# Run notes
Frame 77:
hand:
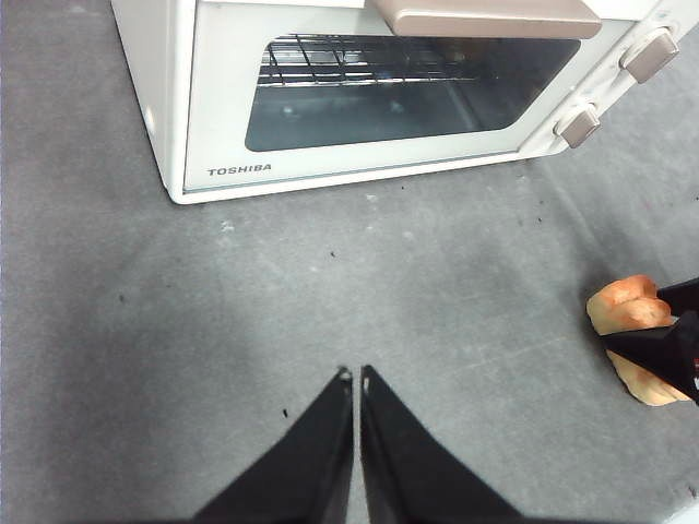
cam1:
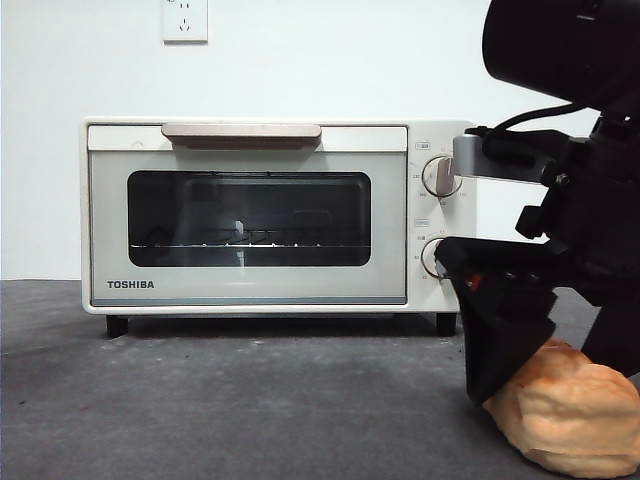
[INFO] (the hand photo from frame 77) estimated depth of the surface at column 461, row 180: 46.3 centimeters.
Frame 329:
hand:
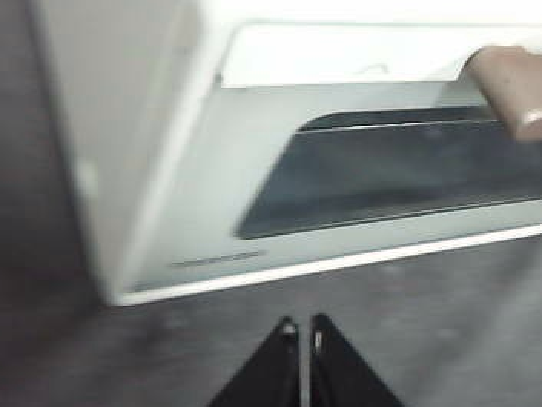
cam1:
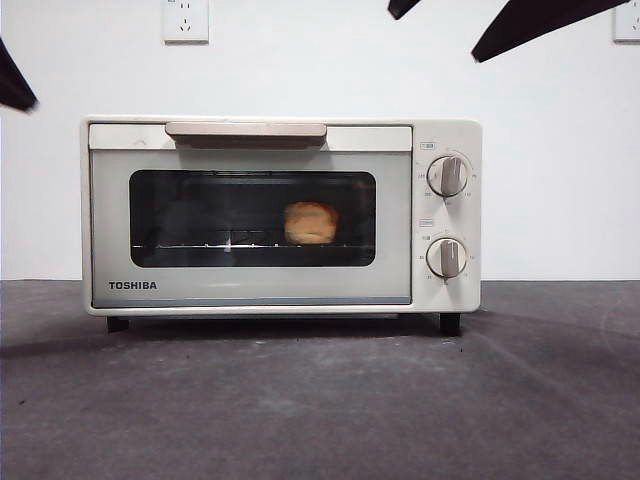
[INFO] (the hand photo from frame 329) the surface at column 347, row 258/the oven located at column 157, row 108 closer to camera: The oven located at column 157, row 108.
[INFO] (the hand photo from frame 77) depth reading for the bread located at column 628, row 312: 39.9 centimeters.
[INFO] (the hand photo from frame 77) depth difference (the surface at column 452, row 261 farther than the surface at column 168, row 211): 6.5 centimeters.
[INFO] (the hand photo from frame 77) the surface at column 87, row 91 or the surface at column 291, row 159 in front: The surface at column 291, row 159.
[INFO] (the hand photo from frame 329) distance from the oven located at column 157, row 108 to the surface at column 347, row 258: 17.0 centimeters.
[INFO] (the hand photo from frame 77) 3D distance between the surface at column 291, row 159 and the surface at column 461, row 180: 19.9 centimeters.
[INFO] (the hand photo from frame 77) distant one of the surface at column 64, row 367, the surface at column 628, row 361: The surface at column 628, row 361.
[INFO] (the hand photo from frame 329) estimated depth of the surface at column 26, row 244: 32.7 centimeters.
